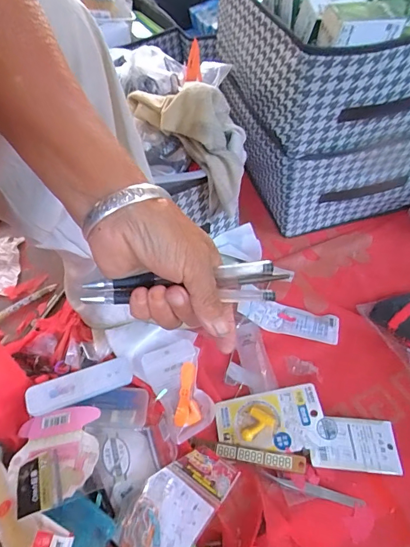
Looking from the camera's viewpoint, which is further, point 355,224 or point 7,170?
point 355,224

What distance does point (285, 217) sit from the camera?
2.280 ft

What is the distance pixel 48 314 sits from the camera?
64.2 cm

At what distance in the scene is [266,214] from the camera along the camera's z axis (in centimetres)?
74.6

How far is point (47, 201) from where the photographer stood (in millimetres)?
352

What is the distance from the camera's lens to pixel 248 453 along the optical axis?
478 millimetres

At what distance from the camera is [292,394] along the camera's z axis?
0.511 meters

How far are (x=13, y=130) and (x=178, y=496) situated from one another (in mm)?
414

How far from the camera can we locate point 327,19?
0.475 metres

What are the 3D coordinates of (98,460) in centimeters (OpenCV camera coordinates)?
(-13.2, 23.0, 46.2)

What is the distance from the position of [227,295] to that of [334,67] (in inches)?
14.74

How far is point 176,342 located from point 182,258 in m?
0.367

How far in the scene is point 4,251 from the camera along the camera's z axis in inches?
28.87

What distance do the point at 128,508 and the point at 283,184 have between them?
20.69 inches

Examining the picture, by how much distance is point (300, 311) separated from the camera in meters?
0.612

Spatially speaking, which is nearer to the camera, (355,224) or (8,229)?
(355,224)

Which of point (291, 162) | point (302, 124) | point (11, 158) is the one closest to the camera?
point (11, 158)

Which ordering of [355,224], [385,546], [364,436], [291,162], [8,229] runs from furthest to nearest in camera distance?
[8,229]
[355,224]
[291,162]
[364,436]
[385,546]

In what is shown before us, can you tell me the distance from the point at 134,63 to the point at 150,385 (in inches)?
19.88

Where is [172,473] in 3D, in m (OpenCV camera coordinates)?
(-0.039, 0.244, 0.458)

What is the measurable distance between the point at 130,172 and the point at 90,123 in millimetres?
38

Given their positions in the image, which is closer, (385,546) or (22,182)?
(22,182)

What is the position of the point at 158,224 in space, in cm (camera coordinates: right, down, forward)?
(-2.8, -3.0, 22.6)
